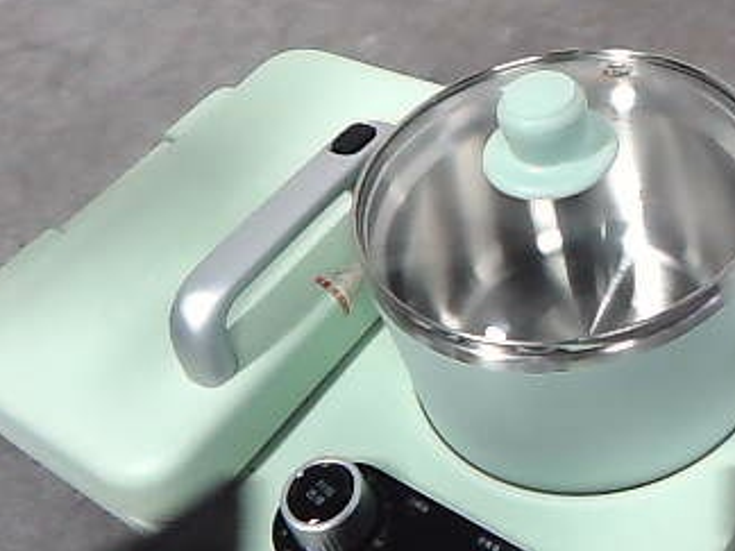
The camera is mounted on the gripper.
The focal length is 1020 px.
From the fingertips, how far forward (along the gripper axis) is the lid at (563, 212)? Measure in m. About 0.235 m.
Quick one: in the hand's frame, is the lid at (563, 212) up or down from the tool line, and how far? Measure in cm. 4.2 cm down.
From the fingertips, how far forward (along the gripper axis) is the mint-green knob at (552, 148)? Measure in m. About 0.238 m.
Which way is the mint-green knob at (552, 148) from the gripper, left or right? Right.
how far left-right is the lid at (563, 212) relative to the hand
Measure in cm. 2.6 cm right.
